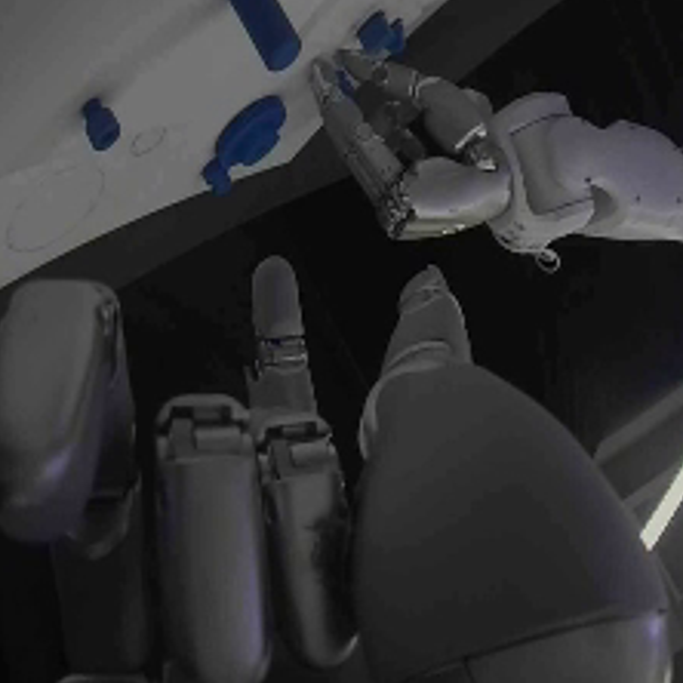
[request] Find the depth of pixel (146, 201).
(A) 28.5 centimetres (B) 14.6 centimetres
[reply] (A) 28.5 centimetres
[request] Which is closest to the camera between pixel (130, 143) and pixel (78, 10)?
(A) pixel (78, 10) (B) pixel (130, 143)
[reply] (A) pixel (78, 10)
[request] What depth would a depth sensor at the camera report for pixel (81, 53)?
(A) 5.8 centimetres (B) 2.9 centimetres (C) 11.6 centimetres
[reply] (C) 11.6 centimetres
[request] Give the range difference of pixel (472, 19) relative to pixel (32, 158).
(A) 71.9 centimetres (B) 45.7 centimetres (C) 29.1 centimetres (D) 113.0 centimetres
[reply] (C) 29.1 centimetres
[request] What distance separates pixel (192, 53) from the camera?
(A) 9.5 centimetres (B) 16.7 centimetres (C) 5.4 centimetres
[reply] (B) 16.7 centimetres
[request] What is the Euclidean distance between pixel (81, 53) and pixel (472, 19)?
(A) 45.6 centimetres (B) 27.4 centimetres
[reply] (A) 45.6 centimetres
